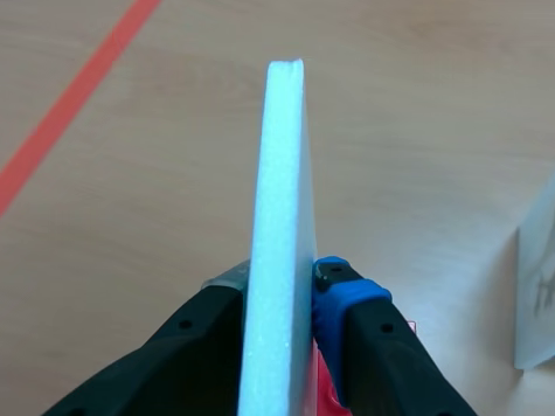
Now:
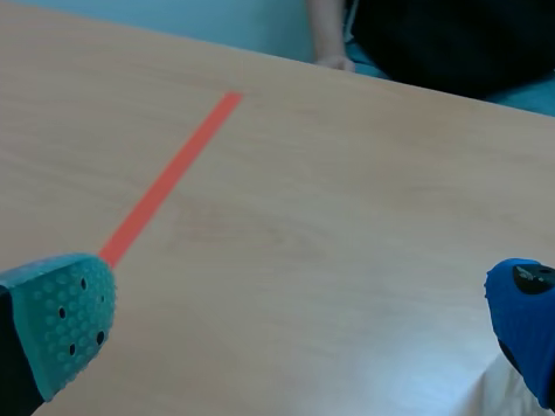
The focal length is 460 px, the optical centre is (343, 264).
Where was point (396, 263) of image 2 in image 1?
[406, 109]
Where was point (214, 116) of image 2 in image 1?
out of view
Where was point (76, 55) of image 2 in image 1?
out of view
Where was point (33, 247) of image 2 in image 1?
out of view
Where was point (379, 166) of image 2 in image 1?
[381, 1]
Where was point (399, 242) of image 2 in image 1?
[408, 85]
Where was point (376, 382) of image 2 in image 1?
[385, 243]
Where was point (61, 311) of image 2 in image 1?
on the gripper
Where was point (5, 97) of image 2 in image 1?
out of view
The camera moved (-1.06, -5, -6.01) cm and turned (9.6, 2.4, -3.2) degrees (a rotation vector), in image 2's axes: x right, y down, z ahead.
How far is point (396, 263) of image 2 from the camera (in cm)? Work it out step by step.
In image 1: (406, 109)
Lens distortion: small
Corrected for the turn = (406, 109) rotated by (-9.6, -2.4, 3.2) degrees = (390, 194)
Parallax in y = 194 - 263 = -69 px
Pixels from centre = 194 - 264 = -70 px
Depth = (focal length * move down - pixels from centre * move ahead) / parallax = (460 * (-5) - (-70) * (-6.01)) / (-69) = (-2300 - 420.7) / (-69) = -2720.7 / (-69) = 39.4 cm
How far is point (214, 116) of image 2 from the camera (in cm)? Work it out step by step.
In image 1: out of view, so can't triangulate
Depth: about 49.4 cm
